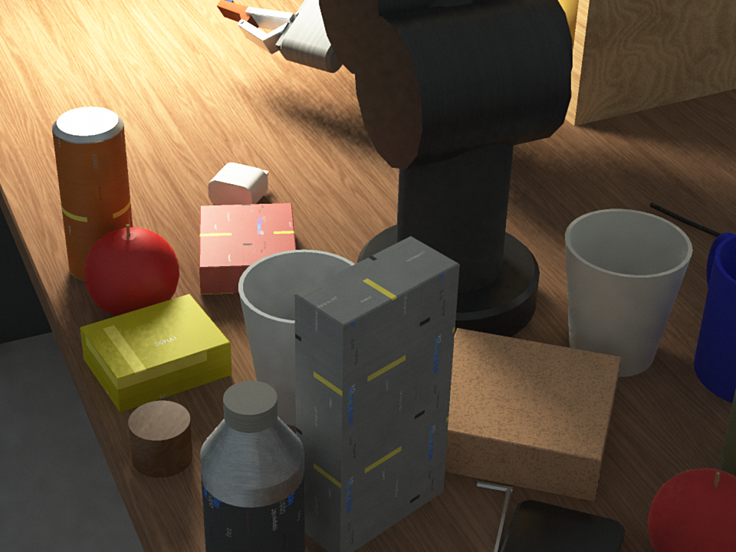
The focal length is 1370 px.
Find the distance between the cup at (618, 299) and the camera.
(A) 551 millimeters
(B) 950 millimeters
B
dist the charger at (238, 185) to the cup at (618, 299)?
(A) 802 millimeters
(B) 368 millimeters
B
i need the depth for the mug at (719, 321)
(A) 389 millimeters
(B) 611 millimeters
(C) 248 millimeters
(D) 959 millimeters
D
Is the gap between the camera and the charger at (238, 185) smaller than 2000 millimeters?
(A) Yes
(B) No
A
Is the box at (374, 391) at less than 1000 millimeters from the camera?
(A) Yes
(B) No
A
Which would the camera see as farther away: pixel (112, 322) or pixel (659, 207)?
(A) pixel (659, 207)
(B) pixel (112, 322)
A
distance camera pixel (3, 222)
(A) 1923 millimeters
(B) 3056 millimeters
A
